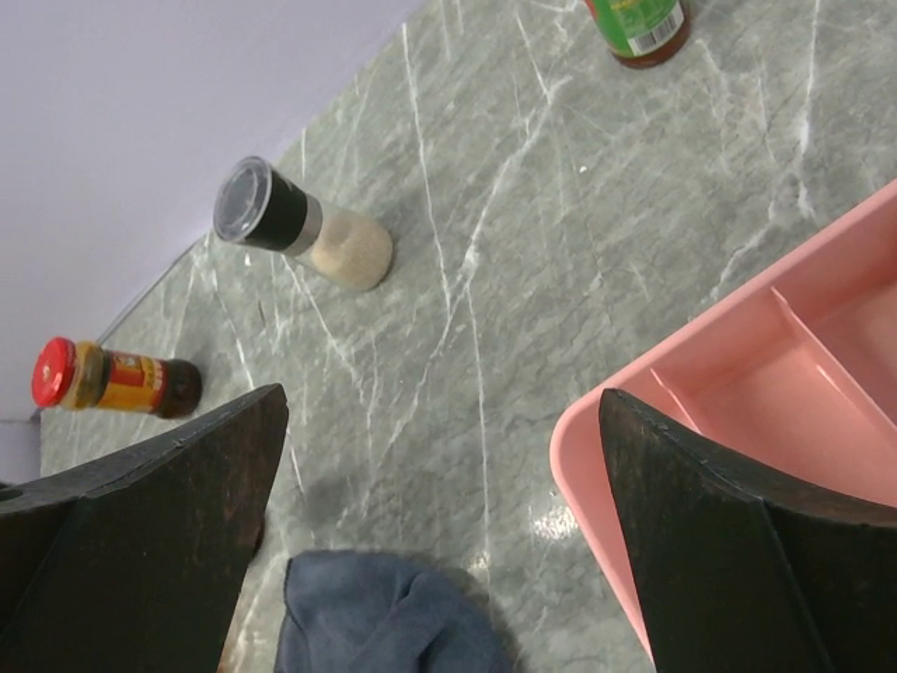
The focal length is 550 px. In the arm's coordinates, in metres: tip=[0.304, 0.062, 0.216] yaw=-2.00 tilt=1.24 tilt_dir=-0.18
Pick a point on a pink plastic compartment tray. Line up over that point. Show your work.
Pink plastic compartment tray: at (782, 375)
Where the gripper would land: (668, 448)
Error right in the image ≈ 0.062 m
Error up in the image ≈ 0.034 m
Image right, in the arm's axes = (cos(yaw), sin(yaw)) = (cos(-2.00), sin(-2.00)) = (-0.416, -0.909)
Image up, in the arm's axes = (-sin(yaw), cos(yaw)) = (0.909, -0.416)
Move = error right * image right + error up * image up = 0.062 * (-0.416, -0.909) + 0.034 * (0.909, -0.416) = (0.005, -0.071) m
New position = tip + move = (0.304, 0.062) + (0.005, -0.071) = (0.309, -0.009) m
Length of the move = sqrt(0.005^2 + (-0.071)^2) = 0.071 m
Already lined up (within 0.02 m)? 0.071 >= 0.02, so no
